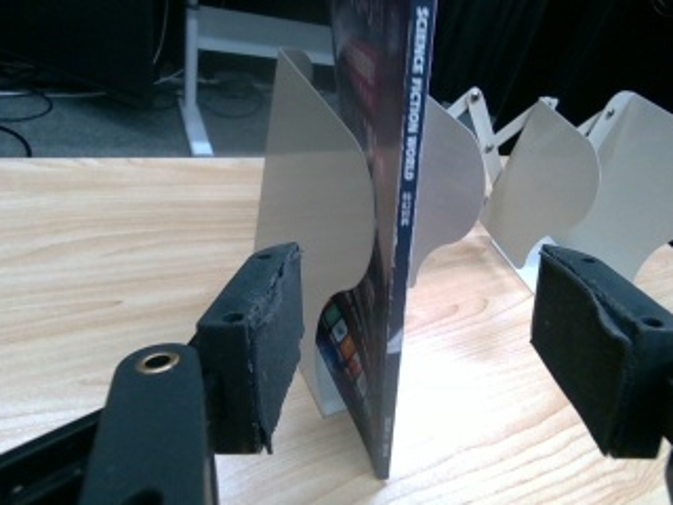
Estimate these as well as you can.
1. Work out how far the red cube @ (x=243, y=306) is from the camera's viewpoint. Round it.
not visible
